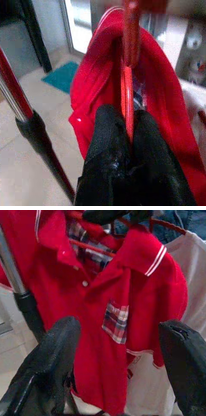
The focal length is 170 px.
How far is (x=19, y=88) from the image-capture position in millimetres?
196

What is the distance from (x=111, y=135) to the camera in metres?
0.065

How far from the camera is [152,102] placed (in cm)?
11.9

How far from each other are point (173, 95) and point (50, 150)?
220mm

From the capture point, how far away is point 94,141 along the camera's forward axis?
2.62 inches

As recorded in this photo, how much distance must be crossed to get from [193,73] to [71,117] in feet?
2.105

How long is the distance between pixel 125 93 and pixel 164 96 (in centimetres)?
4.4

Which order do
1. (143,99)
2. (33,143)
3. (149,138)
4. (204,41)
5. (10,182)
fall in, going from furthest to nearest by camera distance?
(10,182), (204,41), (33,143), (143,99), (149,138)

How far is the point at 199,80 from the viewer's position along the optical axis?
662 mm

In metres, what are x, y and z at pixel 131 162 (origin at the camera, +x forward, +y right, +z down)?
(0.062, 0.010, 0.021)

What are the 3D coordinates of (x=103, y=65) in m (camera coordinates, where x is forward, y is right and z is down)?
(0.118, 0.000, -0.026)

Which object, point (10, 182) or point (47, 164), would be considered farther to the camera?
point (10, 182)

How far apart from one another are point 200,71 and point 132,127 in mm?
685

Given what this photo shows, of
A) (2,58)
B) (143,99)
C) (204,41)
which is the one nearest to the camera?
(143,99)

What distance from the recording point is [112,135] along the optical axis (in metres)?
0.065

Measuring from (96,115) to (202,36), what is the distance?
0.604 m

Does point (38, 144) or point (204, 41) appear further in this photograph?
point (204, 41)

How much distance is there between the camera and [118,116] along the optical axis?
7.6cm

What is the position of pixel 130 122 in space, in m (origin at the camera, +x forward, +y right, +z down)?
(0.075, 0.012, 0.008)

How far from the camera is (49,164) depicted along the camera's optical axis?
29.2 centimetres

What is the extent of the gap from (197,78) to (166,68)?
25.74 inches

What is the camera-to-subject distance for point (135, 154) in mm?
64

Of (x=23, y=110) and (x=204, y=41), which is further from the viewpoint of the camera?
(x=204, y=41)
